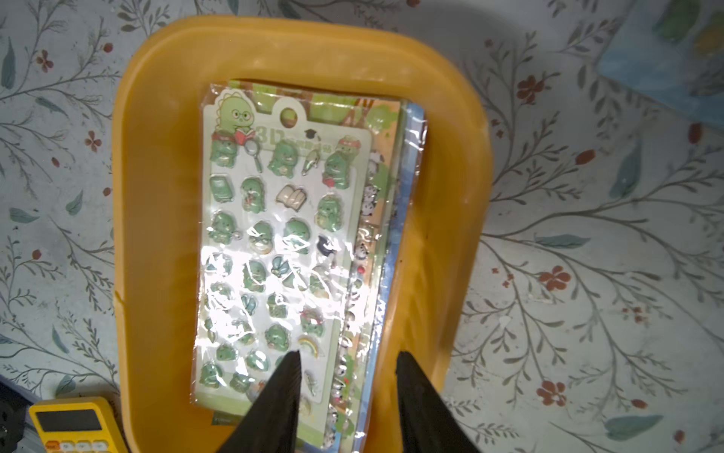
The distance from the camera to the green dinosaur sheet seen at (273, 235) is 14.0 cm.
From the viewpoint of this photo, the spot at pixel (513, 294) is 16.3 cm away.
The z-distance from the camera to the spot at pixel (614, 416) is 16.5 cm.
The range from the camera to the spot at pixel (318, 208) is 13.3 cm.
The estimated depth of the spot at pixel (76, 223) from the camera is 21.0 cm.
